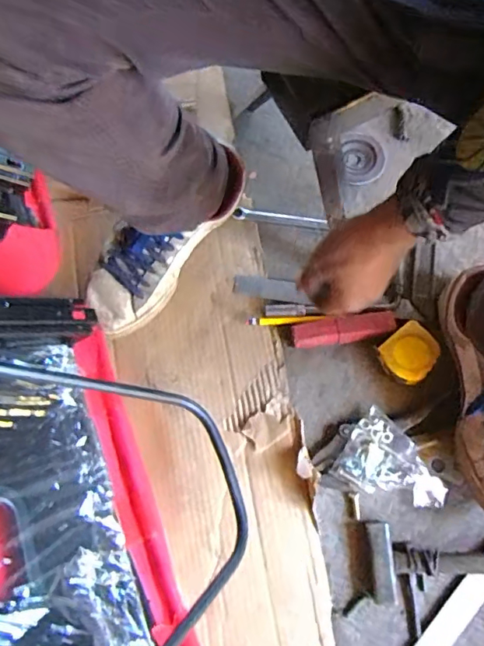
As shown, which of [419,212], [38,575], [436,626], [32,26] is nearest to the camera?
[32,26]

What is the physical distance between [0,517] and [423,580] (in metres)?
0.445

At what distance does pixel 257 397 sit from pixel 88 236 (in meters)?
0.311

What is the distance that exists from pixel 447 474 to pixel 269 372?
0.774 feet

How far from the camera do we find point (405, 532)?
1.915 ft

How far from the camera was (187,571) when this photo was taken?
0.576 metres

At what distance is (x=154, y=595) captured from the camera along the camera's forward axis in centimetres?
52.0

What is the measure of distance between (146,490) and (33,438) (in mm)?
141

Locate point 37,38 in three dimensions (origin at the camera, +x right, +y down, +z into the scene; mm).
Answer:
(-106, -148, 269)

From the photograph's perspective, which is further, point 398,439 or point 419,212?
point 398,439

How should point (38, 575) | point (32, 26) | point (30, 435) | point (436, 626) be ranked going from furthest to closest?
1. point (436, 626)
2. point (30, 435)
3. point (38, 575)
4. point (32, 26)

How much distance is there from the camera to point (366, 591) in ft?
1.867

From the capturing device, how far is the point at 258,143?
70.3 cm

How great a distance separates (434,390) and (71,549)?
0.428 meters

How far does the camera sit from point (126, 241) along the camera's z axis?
0.610 meters

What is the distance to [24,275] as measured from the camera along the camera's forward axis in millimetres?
588

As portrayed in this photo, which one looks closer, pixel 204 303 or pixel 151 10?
pixel 151 10

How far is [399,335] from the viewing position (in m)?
0.607

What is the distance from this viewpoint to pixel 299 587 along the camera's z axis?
573mm

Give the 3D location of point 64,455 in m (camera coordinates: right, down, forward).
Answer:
(-0.176, 0.131, 0.510)

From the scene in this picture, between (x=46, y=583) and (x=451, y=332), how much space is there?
47.4 centimetres

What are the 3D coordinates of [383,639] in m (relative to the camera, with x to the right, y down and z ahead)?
(0.152, 0.340, 0.555)

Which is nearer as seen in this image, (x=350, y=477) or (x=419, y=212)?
(x=419, y=212)
